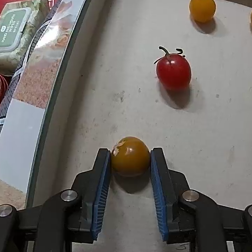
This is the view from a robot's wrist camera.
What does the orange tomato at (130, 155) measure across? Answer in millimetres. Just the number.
21

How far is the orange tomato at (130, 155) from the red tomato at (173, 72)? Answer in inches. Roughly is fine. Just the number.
2

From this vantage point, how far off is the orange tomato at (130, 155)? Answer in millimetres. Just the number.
111

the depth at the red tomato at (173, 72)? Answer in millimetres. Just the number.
126

